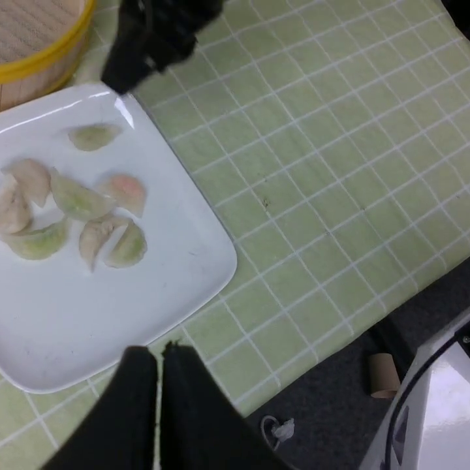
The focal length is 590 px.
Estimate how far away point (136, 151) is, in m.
0.556
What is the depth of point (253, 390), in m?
0.511
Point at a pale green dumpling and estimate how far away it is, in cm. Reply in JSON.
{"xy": [34, 243], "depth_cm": 48.9}
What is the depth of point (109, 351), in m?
0.480
